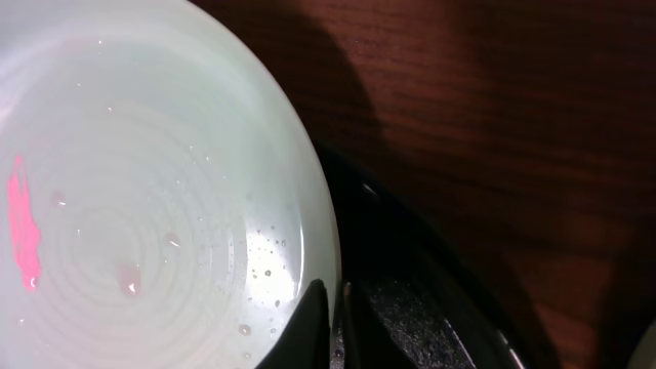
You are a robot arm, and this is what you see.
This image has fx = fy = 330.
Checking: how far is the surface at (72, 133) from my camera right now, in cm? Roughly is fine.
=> 14 centimetres
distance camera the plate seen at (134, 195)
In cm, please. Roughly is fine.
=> 13 centimetres
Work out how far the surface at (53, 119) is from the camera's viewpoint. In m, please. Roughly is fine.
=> 0.14 metres
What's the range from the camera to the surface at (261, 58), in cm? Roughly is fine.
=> 15 centimetres
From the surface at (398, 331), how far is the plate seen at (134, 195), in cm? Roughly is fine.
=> 11 centimetres
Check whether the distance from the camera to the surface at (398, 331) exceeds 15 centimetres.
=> No
